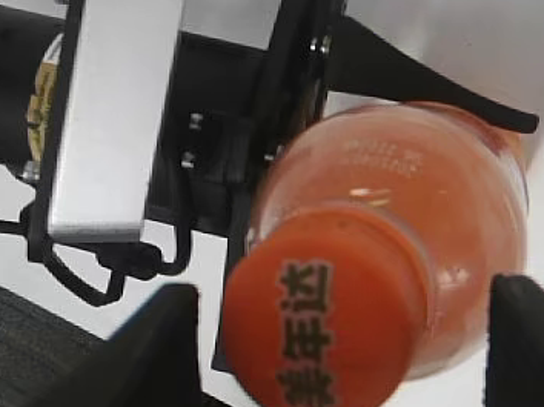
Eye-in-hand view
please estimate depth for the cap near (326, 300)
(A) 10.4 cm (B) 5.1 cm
A
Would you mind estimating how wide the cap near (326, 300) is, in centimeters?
3.2 cm
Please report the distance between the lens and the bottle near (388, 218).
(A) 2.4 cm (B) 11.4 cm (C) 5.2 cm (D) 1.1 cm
B
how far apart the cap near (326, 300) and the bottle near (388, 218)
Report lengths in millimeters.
17 mm
